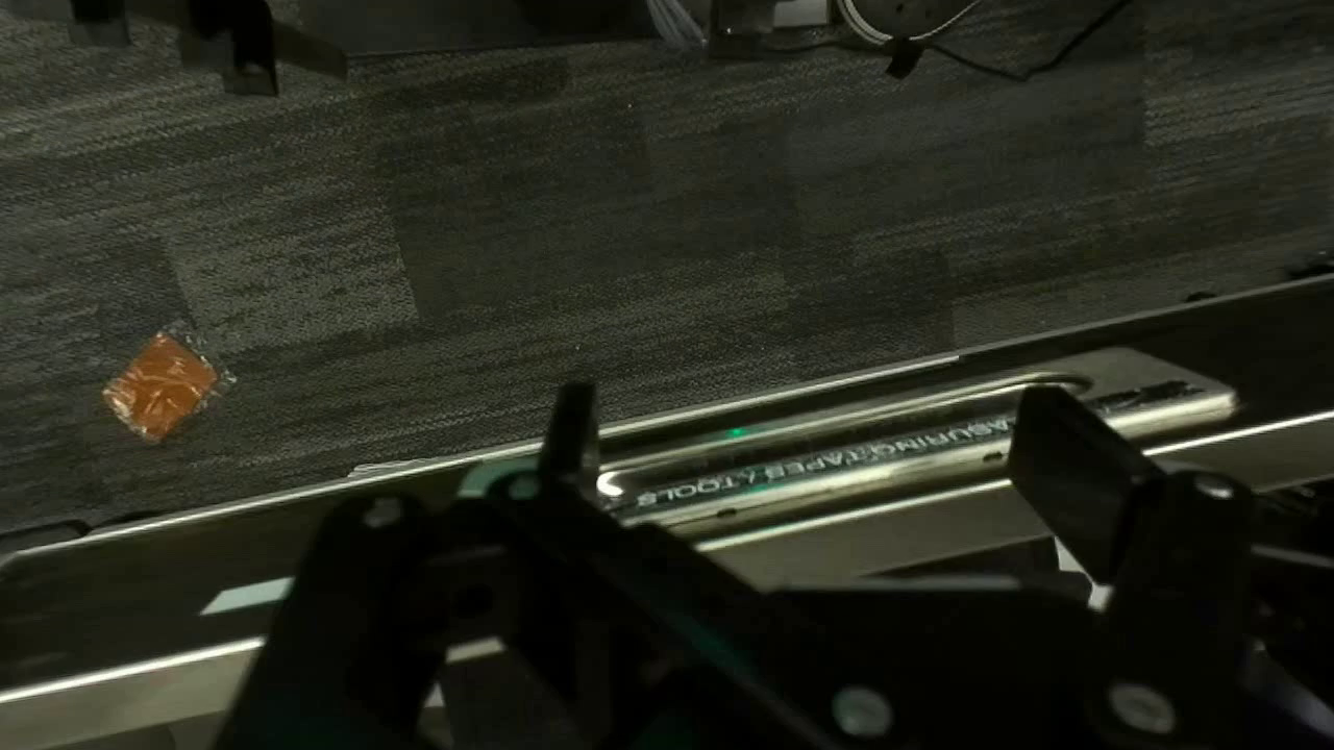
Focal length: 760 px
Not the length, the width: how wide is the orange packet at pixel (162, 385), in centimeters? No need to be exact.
around 10 cm
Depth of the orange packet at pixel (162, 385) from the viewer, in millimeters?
around 1013 mm
